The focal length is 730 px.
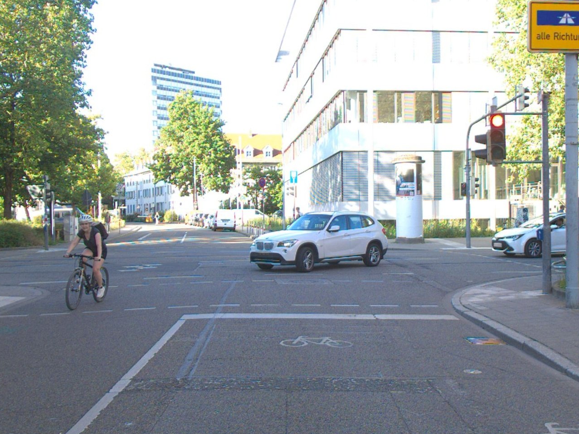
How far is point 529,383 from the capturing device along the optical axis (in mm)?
6901

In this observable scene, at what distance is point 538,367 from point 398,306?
4951 mm

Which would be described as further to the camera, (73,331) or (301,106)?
(301,106)

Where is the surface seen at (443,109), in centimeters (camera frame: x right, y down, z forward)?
(1018, -677, 4771)

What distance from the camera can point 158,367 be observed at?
758 cm

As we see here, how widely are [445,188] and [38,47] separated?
26466mm

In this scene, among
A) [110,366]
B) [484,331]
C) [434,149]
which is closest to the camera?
[110,366]

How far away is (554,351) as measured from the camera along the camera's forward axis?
817 centimetres

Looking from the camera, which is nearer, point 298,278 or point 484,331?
point 484,331

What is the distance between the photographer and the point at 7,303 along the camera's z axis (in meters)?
14.4

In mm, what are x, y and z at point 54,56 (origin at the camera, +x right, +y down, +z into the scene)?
(-10940, -7132, 34520)

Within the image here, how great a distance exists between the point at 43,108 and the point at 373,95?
20551mm

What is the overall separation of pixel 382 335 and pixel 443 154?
129 ft

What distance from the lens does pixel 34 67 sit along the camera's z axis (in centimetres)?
3471

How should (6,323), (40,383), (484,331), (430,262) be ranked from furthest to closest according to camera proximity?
(430,262), (6,323), (484,331), (40,383)

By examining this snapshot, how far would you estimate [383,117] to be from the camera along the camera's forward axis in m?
51.9

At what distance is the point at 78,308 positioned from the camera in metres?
13.0

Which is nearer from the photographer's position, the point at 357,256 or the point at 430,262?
the point at 357,256

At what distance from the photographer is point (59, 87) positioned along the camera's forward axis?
115ft

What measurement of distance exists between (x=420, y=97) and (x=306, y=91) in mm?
15956

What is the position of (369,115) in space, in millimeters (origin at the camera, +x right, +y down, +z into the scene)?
(4727, -5687, 43015)

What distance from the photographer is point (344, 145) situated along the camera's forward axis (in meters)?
46.9

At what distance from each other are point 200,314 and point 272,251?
25.9ft
